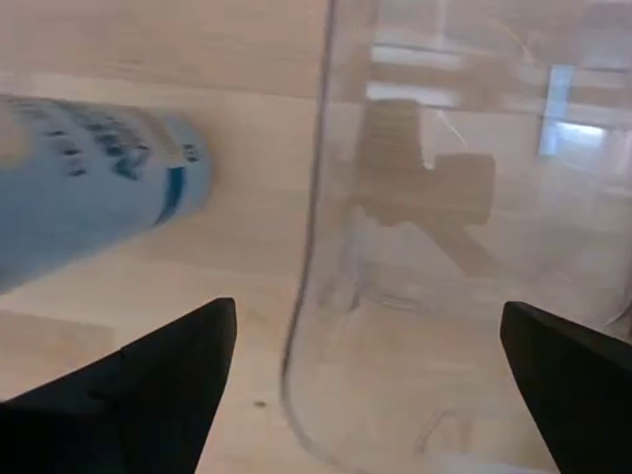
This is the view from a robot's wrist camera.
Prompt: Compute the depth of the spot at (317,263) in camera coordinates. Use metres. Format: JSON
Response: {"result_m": 0.223}

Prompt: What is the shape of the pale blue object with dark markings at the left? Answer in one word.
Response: Cylindrical

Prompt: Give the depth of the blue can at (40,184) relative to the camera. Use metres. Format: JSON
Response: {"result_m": 0.108}

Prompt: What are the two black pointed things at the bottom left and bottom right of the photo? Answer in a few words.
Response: The gripper's fingers

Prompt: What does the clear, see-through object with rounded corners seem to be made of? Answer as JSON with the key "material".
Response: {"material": "plastic"}

